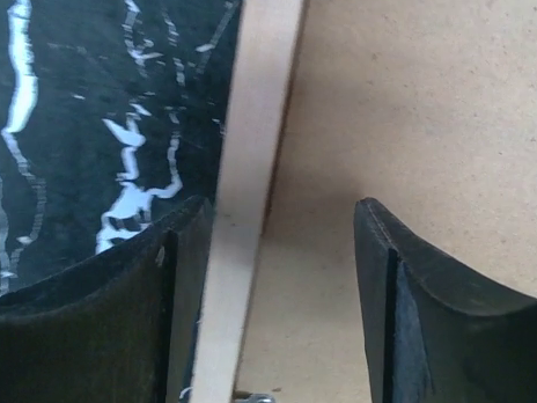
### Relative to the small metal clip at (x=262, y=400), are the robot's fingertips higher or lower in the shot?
higher

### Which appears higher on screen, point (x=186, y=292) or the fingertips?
the fingertips

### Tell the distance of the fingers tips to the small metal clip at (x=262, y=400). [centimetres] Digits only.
9.2

